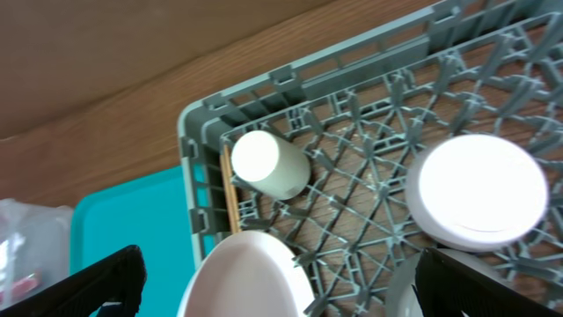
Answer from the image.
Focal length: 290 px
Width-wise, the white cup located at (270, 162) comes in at 2.4 inches.
